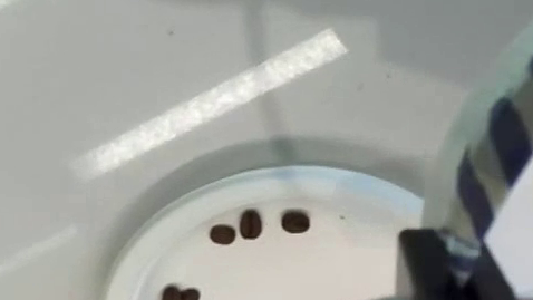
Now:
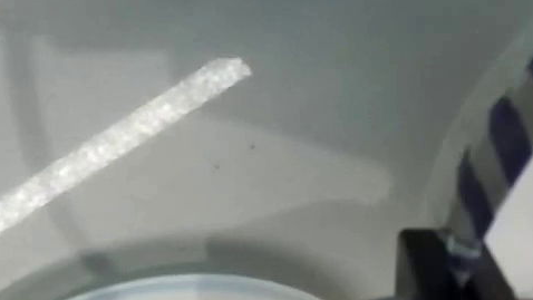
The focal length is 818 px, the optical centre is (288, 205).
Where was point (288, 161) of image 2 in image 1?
[419, 90]
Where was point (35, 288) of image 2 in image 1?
[213, 164]
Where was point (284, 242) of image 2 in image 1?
[408, 156]
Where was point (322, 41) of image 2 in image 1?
out of view
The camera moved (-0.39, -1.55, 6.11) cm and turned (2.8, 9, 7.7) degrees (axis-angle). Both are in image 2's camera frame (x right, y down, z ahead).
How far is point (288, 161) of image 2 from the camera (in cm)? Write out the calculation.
Same point in image 1: (419, 90)
Lens distortion: small
With the camera's turn undone = (419, 90) rotated by (-2.8, -9, -7.7) degrees = (276, 124)
Disparity in y = 124 - 161 = -37 px
Pixels from centre = 124 - 205 = -81 px
Depth = (focal length * move down - pixels from centre * move ahead) / disparity = (818 * (-1.55) - (-81) * 6.11) / (-37) = (-1267.9 - (-494.91)) / (-37) = -772.99 / (-37) = 20.9 cm
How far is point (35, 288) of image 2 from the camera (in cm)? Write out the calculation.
Same point in image 1: (213, 164)
Lens distortion: small
With the camera's turn undone = (213, 164) rotated by (-2.8, -9, -7.7) degrees = (79, 223)
Disparity in y = 223 - 288 = -65 px
Pixels from centre = 223 - 205 = 18 px
Depth = (focal length * move down - pixels from centre * move ahead) / disparity = (818 * (-1.55) - 18 * 6.11) / (-65) = (-1267.9 - 109.98) / (-65) = -1377.88 / (-65) = 21.2 cm
